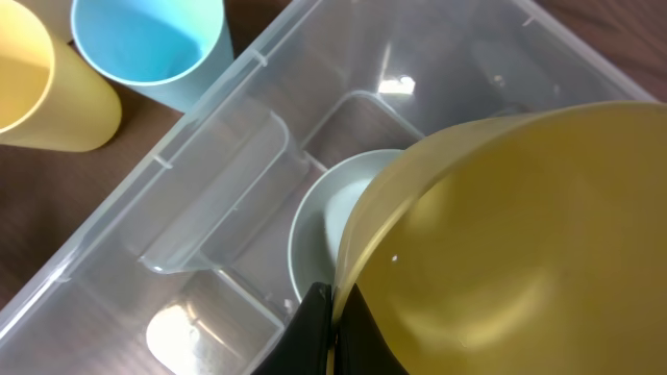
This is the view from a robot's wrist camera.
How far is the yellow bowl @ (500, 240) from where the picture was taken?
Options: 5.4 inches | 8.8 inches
5.4 inches
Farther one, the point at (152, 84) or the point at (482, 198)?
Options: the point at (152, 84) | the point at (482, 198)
the point at (152, 84)
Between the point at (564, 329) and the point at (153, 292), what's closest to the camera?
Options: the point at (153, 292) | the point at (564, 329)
the point at (564, 329)
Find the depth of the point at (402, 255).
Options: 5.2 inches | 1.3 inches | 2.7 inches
5.2 inches
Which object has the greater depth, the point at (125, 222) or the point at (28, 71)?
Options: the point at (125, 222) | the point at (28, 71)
the point at (28, 71)
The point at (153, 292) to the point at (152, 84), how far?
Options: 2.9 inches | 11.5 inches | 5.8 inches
5.8 inches
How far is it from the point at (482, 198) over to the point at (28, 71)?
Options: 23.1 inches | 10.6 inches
10.6 inches
